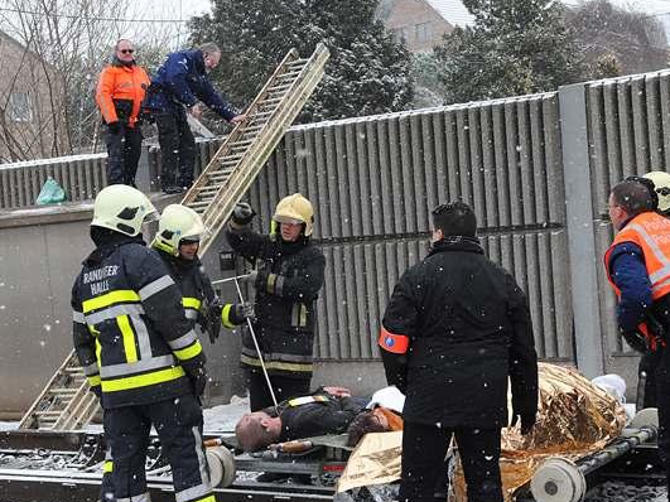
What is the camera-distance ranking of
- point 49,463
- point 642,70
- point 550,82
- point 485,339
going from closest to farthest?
point 485,339 < point 49,463 < point 550,82 < point 642,70

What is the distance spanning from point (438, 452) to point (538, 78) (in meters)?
29.0

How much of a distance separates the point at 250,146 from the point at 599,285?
4235 mm

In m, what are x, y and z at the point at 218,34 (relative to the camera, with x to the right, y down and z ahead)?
(-3.20, -5.96, 29.92)

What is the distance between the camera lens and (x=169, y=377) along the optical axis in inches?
257

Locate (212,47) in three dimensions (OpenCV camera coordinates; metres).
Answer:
(-1.44, -2.39, 12.75)

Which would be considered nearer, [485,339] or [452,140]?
[485,339]

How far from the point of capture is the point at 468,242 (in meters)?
5.93

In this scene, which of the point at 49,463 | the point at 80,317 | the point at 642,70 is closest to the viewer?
the point at 80,317

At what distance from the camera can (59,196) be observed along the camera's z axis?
14190 mm

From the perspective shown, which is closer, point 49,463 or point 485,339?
point 485,339

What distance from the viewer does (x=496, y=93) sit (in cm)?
3323

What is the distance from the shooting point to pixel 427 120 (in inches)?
490

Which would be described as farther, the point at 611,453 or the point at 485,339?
the point at 611,453

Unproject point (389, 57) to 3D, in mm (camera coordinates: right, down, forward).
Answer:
(1494, -5347, 30162)

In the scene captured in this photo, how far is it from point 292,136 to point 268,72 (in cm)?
1621

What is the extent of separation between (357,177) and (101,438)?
4725 millimetres

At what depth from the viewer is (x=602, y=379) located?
8.24 m

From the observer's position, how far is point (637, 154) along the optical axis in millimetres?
11305

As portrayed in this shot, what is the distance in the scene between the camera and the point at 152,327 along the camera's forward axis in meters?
6.52

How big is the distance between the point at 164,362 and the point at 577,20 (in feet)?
179

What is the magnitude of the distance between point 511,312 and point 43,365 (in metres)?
8.29

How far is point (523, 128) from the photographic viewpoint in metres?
11.9
